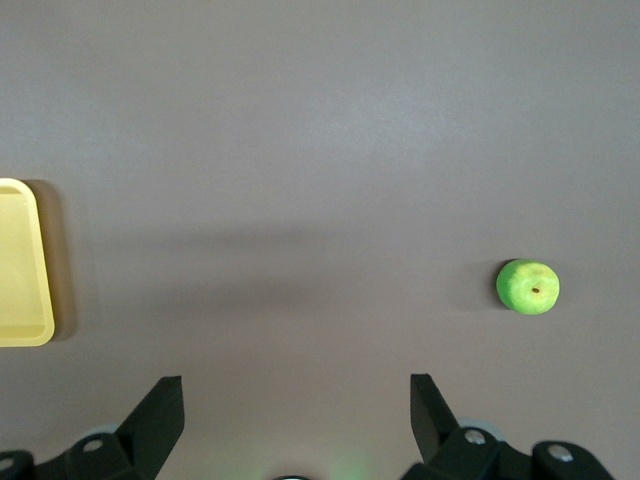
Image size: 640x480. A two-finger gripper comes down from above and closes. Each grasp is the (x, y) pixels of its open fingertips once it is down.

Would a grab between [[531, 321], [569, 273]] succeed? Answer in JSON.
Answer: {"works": false, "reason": "slips"}

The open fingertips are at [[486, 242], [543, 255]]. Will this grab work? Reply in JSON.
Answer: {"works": false, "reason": "slips"}

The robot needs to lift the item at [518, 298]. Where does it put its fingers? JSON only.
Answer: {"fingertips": [[508, 310], [543, 259]]}

